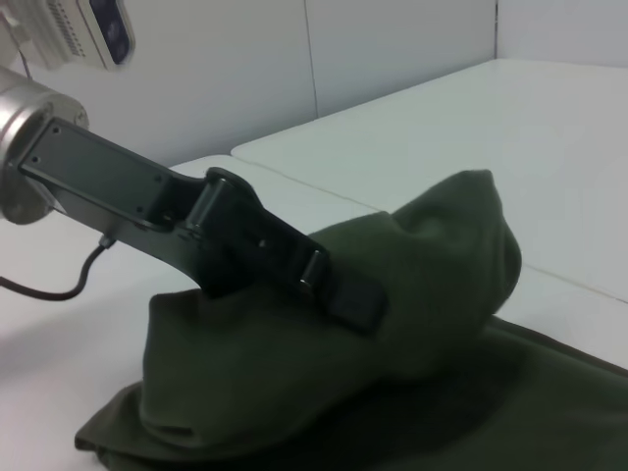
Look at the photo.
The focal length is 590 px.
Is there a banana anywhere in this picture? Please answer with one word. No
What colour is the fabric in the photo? Dark green
Say how far the point at (253, 418) is from the raised cloth at pixel (432, 276). I need it in centimetres. Roughly 11.3 centimetres
How far back from the lens is the raised cloth at pixel (432, 276)? I need it in centimetres. Roughly 30.1 centimetres
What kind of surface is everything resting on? Things are resting on a smooth white surface.
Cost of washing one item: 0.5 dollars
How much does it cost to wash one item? It costs 0.5 dollars to wash one item.
Give me the range from the camera to the point at (282, 61). I need it in centimetres. Roughly 85.8 centimetres
I wonder if the point at (428, 135) is further away from the camera than the point at (287, 308). Yes
